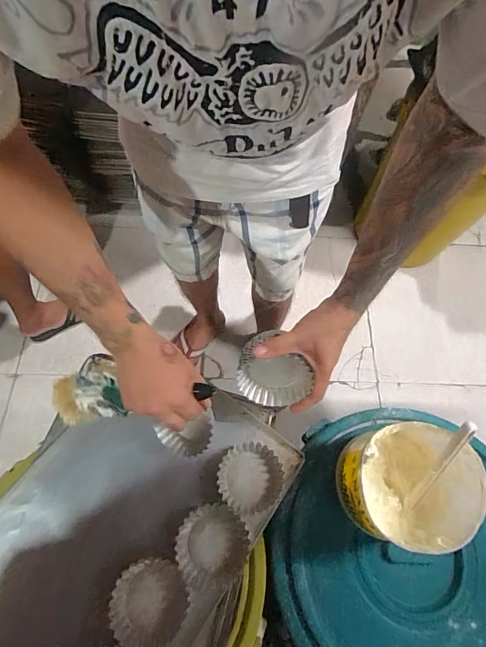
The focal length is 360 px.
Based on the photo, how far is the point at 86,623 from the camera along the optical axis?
0.450 metres

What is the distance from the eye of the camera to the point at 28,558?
486 millimetres

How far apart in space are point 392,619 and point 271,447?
0.976 ft

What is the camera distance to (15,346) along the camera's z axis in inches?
45.94

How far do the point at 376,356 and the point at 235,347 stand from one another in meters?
0.485

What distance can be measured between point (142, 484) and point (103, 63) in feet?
1.714

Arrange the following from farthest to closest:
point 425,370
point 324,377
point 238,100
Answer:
point 425,370 > point 324,377 > point 238,100

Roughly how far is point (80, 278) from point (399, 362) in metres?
1.101

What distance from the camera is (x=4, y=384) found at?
1.121 meters

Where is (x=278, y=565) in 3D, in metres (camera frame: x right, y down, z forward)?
(0.053, 0.365, 0.536)

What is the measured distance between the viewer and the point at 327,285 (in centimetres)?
135.1

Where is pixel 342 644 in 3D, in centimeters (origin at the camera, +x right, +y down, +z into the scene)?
(14.0, 45.1, 50.0)

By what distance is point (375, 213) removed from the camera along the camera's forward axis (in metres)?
0.403

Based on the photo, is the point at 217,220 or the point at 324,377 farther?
the point at 217,220

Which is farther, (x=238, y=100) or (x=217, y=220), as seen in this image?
(x=217, y=220)

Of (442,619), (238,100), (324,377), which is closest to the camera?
(238,100)

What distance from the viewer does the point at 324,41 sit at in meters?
0.240

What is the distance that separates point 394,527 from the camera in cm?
52.7

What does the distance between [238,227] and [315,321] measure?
316 mm

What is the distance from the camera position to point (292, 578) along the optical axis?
0.531 m

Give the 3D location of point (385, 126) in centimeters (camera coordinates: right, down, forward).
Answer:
(71.0, -98.3, 177.9)

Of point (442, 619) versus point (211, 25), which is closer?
point (211, 25)

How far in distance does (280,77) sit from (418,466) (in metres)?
0.573
